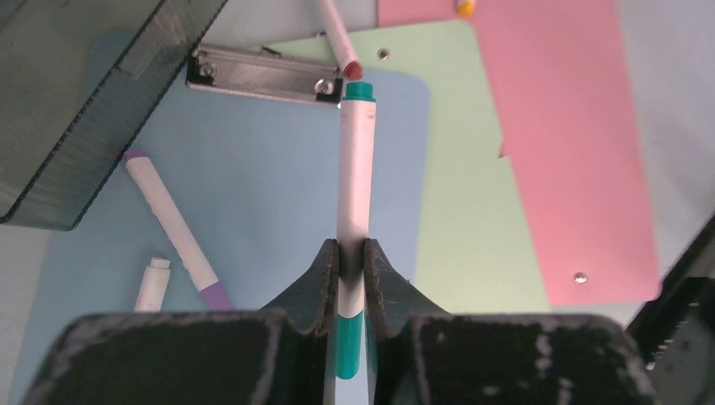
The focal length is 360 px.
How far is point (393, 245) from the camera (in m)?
0.236
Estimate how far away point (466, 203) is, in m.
0.251
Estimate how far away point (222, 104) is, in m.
0.230
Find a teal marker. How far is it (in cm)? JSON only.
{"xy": [358, 107], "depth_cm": 13.1}
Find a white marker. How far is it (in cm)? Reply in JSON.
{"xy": [335, 31], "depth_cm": 23.5}
